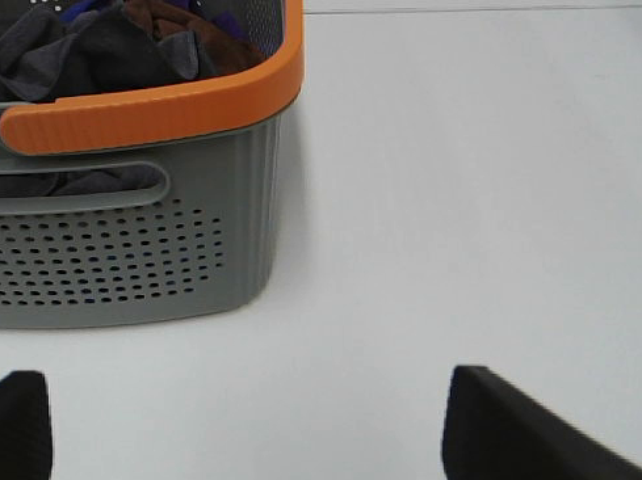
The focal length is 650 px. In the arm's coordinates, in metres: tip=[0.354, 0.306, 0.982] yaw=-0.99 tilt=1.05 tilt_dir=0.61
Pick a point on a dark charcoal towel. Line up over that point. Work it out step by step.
Dark charcoal towel: pixel (71, 57)
Spot straight below the gripper: below the picture
Gap right in the picture ≈ -0.109 m
Gap up in the picture ≈ 0.291 m
Picture right, in the arm's axes = (cos(yaw), sin(yaw)) = (cos(-0.99), sin(-0.99)) = (0.549, -0.836)
Picture up, in the arm's axes = (-sin(yaw), cos(yaw)) = (0.836, 0.549)
Move = gap right × picture right + gap up × picture up = -0.109 × (0.549, -0.836) + 0.291 × (0.836, 0.549) = (0.183, 0.251) m
Target = tip + move = (0.354, 0.306) + (0.183, 0.251) = (0.537, 0.557) m
Length of the move = √(0.183² + 0.251²) = 0.311 m
Lined up already (within 0.02 m)? 0.311 ≥ 0.02, so no
